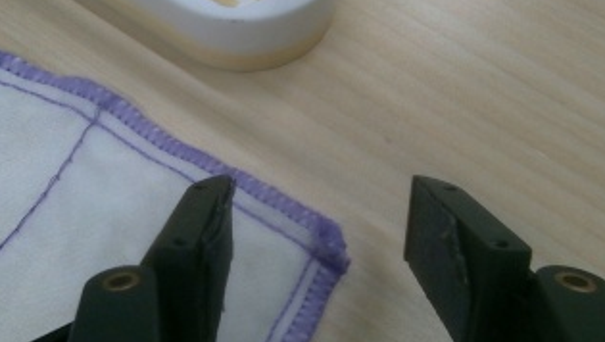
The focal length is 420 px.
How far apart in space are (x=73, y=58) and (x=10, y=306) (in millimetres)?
82

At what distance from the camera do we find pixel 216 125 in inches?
5.35

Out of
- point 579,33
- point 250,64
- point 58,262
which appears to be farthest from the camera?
point 579,33

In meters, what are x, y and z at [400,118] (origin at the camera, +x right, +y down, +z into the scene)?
(0.033, -0.018, 0.143)

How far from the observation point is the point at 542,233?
0.13 m

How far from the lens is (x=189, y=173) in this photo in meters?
0.13

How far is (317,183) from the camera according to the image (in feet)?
0.43

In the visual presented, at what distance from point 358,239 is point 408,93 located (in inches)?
2.19

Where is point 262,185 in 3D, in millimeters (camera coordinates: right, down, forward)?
(-13, 5, 130)

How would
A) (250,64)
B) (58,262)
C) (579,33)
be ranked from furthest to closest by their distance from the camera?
(579,33)
(250,64)
(58,262)

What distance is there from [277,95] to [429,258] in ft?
0.25

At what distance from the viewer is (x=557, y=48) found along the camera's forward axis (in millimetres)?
161

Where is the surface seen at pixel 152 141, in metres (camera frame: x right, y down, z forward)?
(-0.048, -0.010, 0.131)

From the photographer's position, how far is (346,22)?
0.514 ft

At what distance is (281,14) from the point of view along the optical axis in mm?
123

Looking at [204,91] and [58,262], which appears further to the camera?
[204,91]

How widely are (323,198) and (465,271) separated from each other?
0.196ft

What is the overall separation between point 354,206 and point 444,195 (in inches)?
1.71

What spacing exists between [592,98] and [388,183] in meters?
0.08

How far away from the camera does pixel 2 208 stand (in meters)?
0.12

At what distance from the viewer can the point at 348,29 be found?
0.509 feet

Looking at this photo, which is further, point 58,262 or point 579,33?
point 579,33
